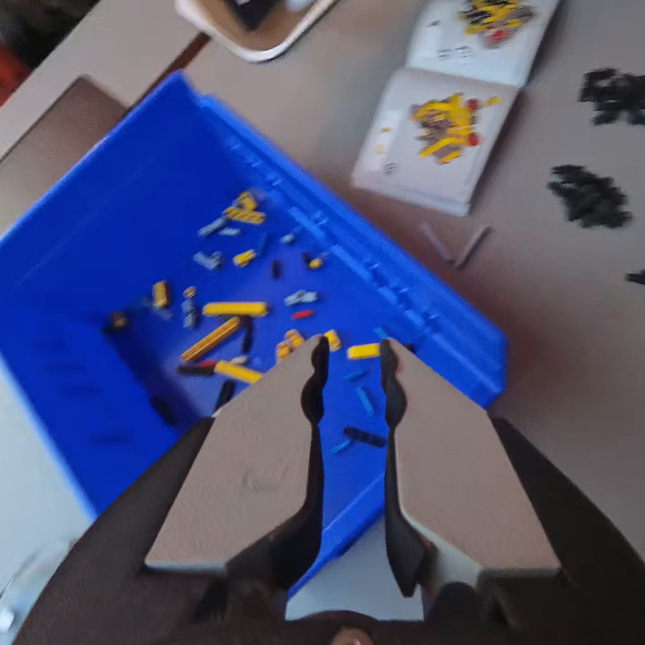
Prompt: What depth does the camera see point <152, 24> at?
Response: 50.5 cm

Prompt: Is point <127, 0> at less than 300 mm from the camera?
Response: nope

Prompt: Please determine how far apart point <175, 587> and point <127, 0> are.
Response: 64.6 cm

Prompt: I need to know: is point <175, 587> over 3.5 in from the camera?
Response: nope

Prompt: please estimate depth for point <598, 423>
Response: 23.7 cm

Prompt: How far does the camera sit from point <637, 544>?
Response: 20.7 cm

